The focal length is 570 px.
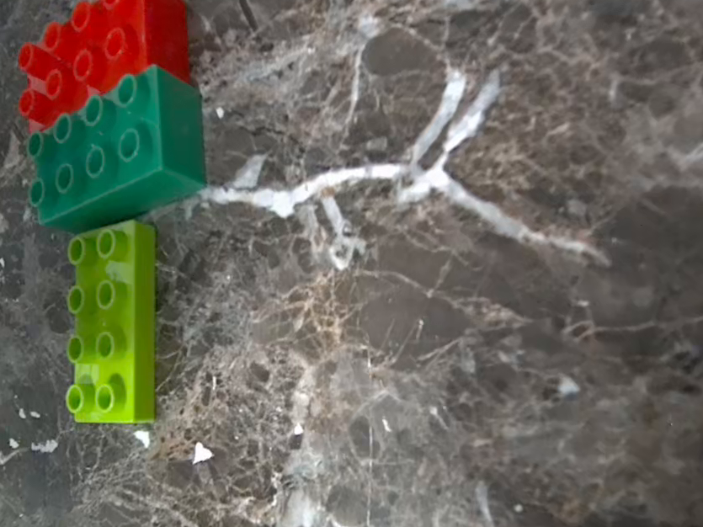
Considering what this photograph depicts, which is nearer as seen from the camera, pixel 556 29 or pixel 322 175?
pixel 556 29

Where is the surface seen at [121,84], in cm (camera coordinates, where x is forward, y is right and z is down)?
(18.2, -7.2, -5.0)

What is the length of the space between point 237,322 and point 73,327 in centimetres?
8.4

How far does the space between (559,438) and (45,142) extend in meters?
0.19

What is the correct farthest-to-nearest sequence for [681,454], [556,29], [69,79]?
[69,79] → [556,29] → [681,454]

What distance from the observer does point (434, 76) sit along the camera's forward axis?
6.10 inches

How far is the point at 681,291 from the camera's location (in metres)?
0.12

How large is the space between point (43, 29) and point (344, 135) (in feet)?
0.55

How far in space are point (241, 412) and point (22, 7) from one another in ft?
0.68

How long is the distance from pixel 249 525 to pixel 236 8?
0.15m

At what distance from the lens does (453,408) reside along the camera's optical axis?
136 millimetres

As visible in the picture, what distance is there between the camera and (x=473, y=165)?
5.71 inches

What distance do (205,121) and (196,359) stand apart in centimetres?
7.4

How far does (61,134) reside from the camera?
0.20 m

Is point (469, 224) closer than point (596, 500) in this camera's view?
No

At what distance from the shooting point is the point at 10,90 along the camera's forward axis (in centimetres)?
26.2

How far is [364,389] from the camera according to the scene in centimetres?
14.9

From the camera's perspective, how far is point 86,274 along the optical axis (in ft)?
0.66

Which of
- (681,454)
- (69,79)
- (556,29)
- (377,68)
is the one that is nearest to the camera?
(681,454)

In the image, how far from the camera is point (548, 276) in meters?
0.13

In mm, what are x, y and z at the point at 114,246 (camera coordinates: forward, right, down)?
(188, -79, -4)

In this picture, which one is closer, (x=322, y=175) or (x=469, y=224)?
(x=469, y=224)

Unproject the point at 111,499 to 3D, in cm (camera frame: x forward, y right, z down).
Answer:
(19.1, -8.7, 8.0)
